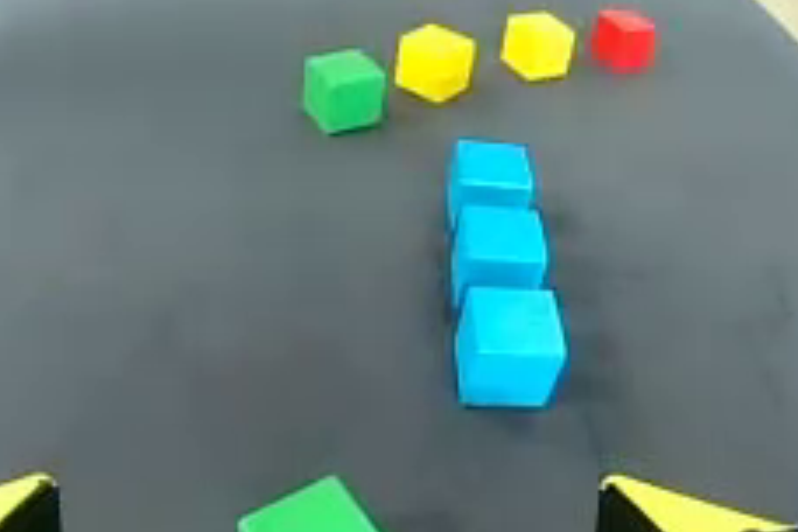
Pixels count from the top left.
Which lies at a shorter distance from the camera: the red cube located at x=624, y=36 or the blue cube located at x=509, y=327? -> blue cube
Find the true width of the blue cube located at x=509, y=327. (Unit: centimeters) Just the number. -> 3.5
